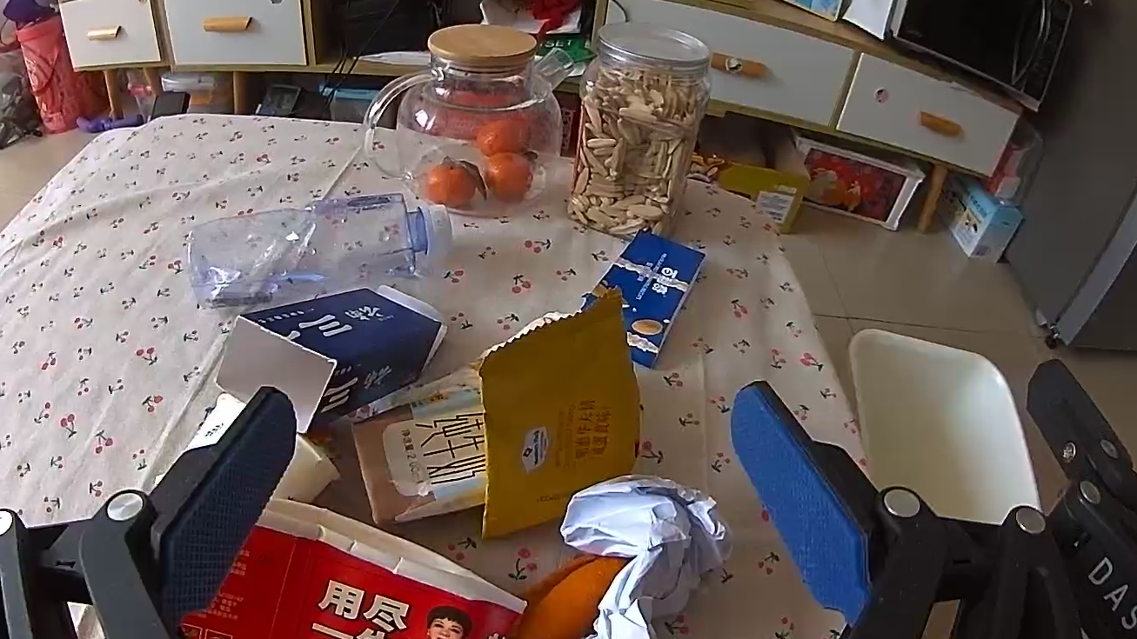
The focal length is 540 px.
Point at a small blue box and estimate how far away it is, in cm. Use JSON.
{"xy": [657, 269], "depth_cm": 36.6}
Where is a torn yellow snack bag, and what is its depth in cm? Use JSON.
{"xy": [560, 396], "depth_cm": 19.9}
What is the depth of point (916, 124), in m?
0.852
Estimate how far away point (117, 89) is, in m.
1.120
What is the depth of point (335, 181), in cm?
44.7
